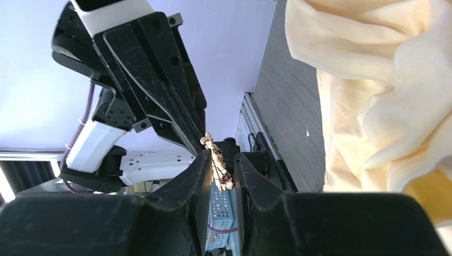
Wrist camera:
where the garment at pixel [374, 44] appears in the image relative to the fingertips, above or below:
above
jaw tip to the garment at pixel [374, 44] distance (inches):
7.4
